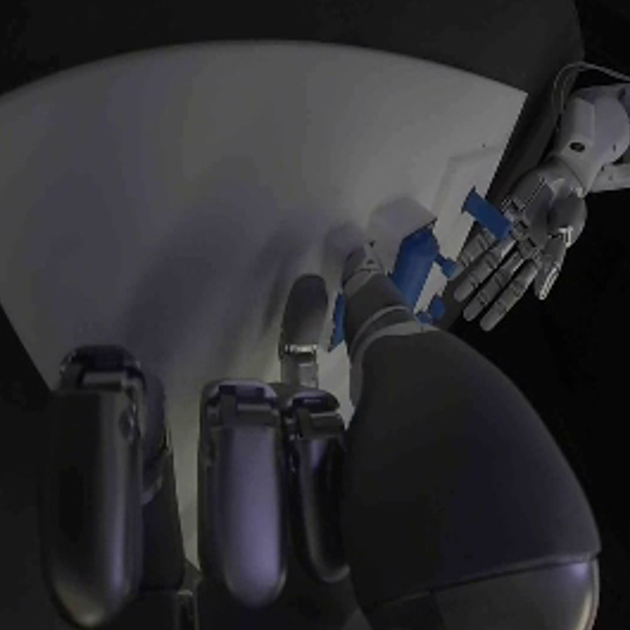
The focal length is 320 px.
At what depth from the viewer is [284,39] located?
3.12 inches

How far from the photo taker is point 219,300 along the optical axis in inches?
4.42

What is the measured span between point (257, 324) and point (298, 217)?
4.0 centimetres

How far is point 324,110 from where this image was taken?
103 mm

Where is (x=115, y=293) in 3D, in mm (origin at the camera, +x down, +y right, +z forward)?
(-6, -55, 79)

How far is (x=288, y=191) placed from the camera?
4.36 inches

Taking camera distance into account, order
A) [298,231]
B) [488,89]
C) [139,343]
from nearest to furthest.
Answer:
1. [139,343]
2. [298,231]
3. [488,89]

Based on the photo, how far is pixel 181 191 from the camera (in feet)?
0.266

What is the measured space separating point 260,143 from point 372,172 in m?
0.065

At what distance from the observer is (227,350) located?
12.8cm

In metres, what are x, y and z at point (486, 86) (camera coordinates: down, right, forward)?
(-0.130, 0.114, 0.182)

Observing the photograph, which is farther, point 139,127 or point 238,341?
point 238,341

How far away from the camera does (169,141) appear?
0.072m

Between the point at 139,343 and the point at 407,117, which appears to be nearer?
the point at 139,343

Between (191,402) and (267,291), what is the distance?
49mm

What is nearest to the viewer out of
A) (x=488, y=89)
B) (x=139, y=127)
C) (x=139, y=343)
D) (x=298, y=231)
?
(x=139, y=127)

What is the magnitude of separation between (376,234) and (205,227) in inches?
4.03

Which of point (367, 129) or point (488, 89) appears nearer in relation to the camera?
point (367, 129)

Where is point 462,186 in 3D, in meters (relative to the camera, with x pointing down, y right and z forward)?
(-0.085, 0.115, 0.232)

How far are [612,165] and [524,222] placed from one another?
0.157 meters

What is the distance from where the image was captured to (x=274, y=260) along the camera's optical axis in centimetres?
12.4

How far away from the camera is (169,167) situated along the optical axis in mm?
75
